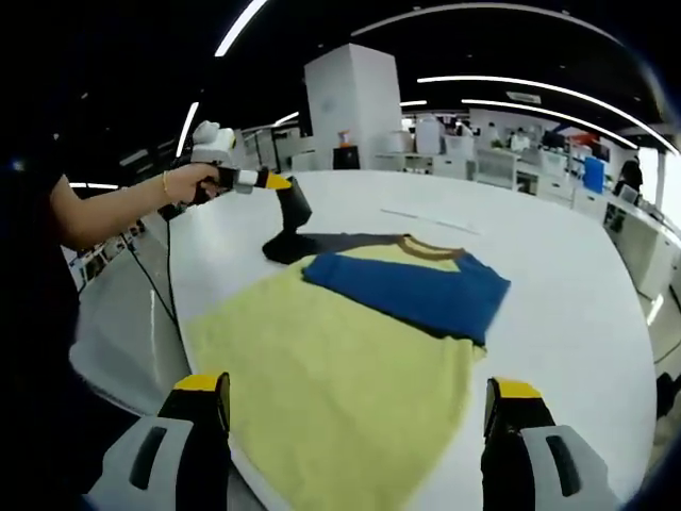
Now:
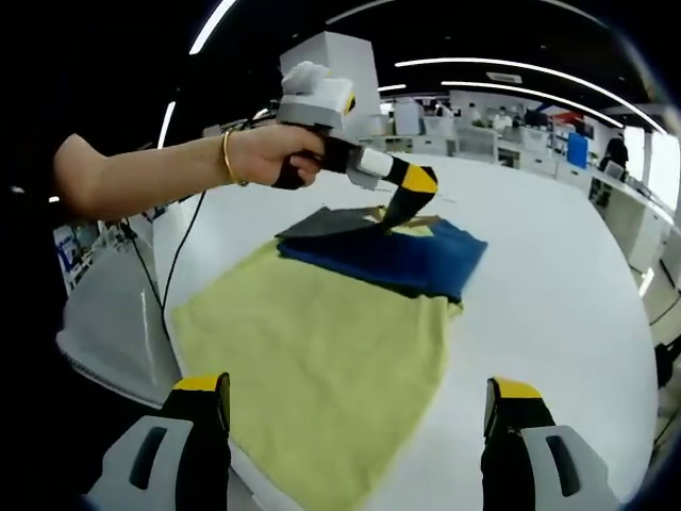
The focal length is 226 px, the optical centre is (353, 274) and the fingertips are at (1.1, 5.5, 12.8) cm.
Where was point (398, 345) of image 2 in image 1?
[422, 385]
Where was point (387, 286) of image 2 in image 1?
[413, 324]
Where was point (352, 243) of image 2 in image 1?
[378, 273]
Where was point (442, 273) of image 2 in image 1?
[466, 314]
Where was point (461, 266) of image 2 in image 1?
[485, 308]
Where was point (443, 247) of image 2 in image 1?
[468, 286]
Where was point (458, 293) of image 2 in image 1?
[482, 336]
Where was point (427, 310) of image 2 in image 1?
[452, 352]
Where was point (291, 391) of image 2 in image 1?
[312, 420]
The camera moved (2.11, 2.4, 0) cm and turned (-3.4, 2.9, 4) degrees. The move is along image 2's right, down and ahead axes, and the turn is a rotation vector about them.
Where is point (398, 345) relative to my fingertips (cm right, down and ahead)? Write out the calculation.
In image 1: (422, 385)
Lens distortion: too large to triangulate
Depth by eye ≈ 20.0 cm
Right of the camera ≈ 4.2 cm
Down from the camera ≈ 6.6 cm
From the fingertips = (right, down, depth) - fingertips = (4.2, 6.6, 20.0) - (1.1, 5.5, 12.8) = (3.1, 1.1, 7.2) cm
If I closed now, would that point be between the fingertips? no
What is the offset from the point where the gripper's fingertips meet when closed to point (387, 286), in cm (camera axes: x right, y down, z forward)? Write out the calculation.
In image 1: (413, 324)
Lens distortion: small
Without the rotation = (413, 324) rotated by (3.4, -2.9, -4) degrees = (403, 306)
Shift in y = 306 - 286 = 20 px
Pixels from centre = 306 - 274 = 32 px
Depth = (focal length · move down - pixels from centre · move ahead) / shift = (226 · 2.4 - 32 · 0) / 20 = (542.4 - 0) / 20 = 542.4 / 20 = 27.1 cm
Right of the camera = (x - centre x) · depth / focal length = (387 - 353) · 27.1 / 226 = 4.1 cm
Down from the camera = (y - centre y) · depth / focal length = (286 - 274) · 27.1 / 226 = 1.4 cm
From the fingertips = (right, down, depth) - fingertips = (4.1, 1.4, 27.1) - (1.1, 5.5, 12.8) = (3.0, -4.1, 14.3) cm
If I closed now, would that point be between the fingertips? no
